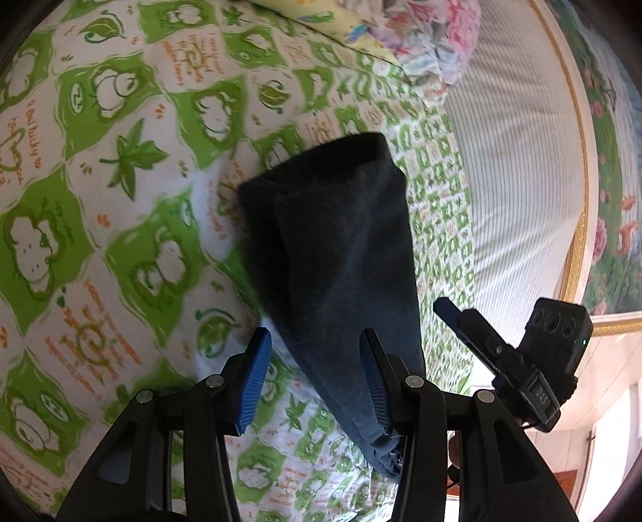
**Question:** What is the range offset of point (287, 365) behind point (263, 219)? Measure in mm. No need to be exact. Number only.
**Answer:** 29

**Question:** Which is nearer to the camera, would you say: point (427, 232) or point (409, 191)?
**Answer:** point (409, 191)

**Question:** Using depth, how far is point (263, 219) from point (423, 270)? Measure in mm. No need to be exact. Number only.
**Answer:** 301

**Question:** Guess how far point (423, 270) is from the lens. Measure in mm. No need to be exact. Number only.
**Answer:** 344

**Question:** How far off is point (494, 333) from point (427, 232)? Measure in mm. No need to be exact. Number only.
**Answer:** 259

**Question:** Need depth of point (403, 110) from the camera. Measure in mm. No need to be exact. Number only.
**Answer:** 284

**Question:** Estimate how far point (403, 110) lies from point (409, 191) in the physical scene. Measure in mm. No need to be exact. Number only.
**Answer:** 125

